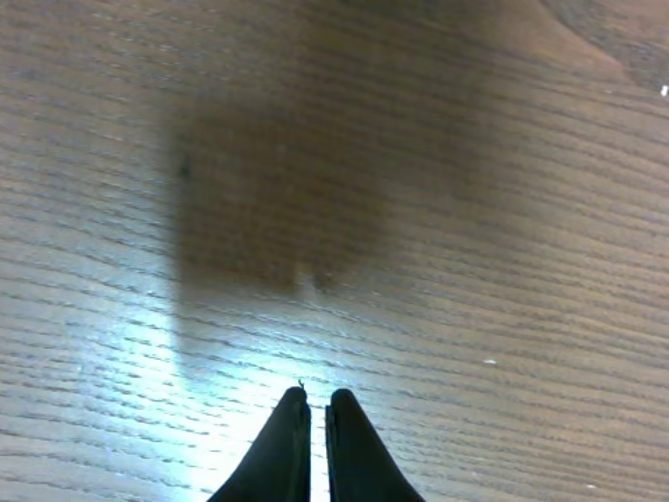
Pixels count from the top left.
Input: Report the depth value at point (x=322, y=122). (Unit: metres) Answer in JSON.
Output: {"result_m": 0.114}
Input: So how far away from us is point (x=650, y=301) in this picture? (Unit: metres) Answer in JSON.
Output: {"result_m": 0.137}
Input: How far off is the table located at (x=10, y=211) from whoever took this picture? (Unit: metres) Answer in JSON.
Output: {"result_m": 0.107}
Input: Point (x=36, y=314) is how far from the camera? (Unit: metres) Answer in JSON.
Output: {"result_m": 0.113}
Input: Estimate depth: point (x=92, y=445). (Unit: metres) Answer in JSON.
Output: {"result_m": 0.122}
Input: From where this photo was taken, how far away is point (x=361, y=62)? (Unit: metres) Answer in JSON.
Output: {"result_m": 0.112}
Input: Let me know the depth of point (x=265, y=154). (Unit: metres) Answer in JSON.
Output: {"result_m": 0.113}
